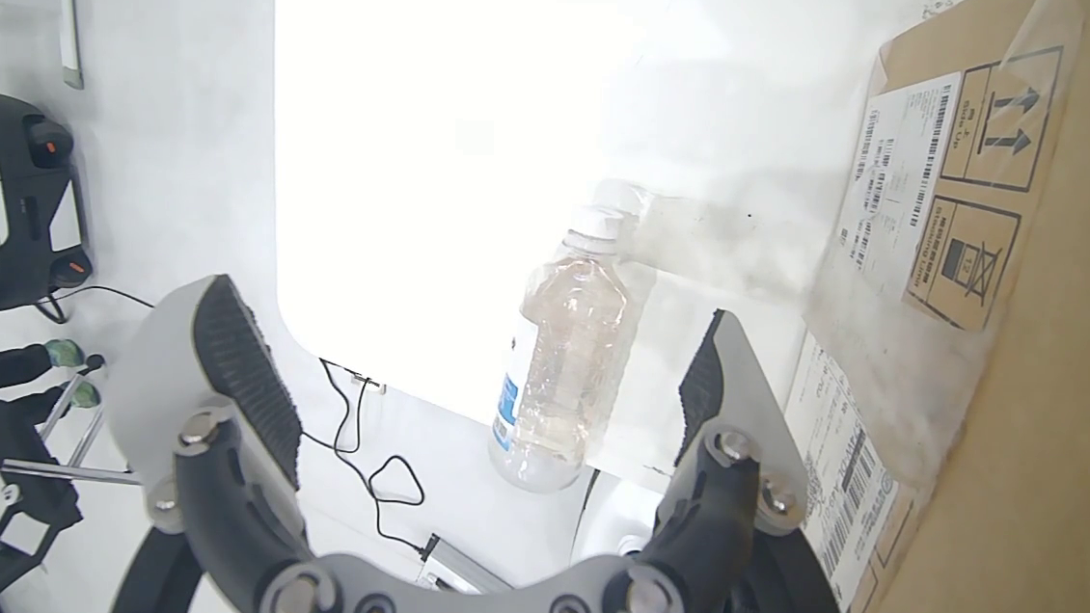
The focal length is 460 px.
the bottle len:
18.3 centimetres
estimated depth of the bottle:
28.1 centimetres
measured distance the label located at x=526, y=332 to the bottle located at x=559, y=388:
4.3 centimetres
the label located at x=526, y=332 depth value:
27.0 centimetres
